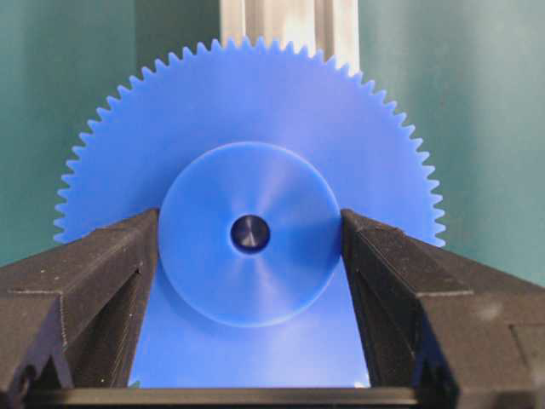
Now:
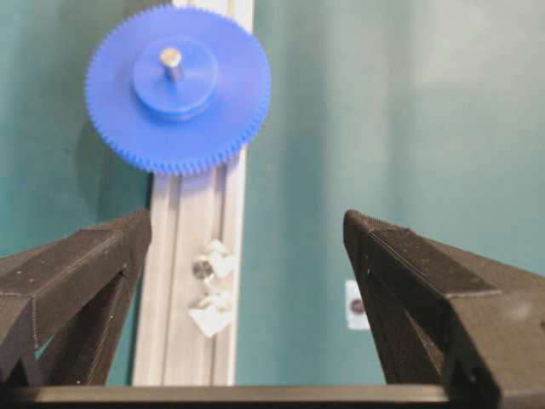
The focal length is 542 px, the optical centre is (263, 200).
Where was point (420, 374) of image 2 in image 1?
on the gripper
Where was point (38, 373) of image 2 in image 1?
on the gripper
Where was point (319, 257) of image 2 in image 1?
out of view
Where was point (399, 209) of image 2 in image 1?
out of view
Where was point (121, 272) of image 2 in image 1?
on the gripper
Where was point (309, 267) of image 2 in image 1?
out of view
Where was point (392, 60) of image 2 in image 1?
out of view
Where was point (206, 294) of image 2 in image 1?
out of view
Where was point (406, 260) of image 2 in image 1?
on the gripper
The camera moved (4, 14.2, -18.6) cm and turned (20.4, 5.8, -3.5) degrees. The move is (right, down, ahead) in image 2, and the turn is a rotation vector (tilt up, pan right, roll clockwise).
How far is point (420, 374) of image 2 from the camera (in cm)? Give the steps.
In image 1: it moves with the camera, so can't triangulate
Depth ≈ 12.4 cm
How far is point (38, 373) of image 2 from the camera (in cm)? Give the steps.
In image 1: it moves with the camera, so can't triangulate
Depth ≈ 9.7 cm
